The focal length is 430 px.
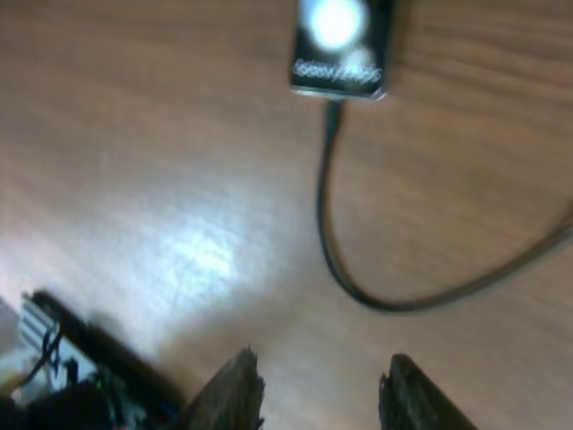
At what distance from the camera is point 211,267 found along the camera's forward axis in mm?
363

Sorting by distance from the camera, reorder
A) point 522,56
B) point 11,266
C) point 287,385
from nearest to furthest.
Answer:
point 522,56 → point 287,385 → point 11,266

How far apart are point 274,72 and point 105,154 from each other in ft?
0.725

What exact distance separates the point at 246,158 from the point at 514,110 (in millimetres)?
187

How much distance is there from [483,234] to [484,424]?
0.363 ft

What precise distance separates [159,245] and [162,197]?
1.74 inches

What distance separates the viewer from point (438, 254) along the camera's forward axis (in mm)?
244

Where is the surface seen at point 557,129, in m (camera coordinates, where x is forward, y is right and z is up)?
(0.201, 0.135, 0.043)

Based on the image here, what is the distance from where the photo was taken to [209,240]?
0.361 m

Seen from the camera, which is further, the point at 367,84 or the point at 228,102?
the point at 228,102

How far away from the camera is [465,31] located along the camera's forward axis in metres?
0.223

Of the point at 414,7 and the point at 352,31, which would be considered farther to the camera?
the point at 352,31

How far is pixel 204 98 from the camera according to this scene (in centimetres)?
34.9

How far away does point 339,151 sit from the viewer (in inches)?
10.96

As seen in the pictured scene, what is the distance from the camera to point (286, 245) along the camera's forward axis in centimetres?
31.2

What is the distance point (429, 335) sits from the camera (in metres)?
0.253

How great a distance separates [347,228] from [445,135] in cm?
8.5

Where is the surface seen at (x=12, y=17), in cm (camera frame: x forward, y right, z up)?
(52.5, -31.6, 22.9)

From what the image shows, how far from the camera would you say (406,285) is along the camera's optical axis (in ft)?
0.848

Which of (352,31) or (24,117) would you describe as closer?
(352,31)

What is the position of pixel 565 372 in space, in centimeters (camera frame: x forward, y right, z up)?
(20.9, 14.5, -8.2)

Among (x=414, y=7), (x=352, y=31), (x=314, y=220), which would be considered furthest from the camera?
(x=314, y=220)

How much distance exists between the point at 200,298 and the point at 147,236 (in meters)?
0.084
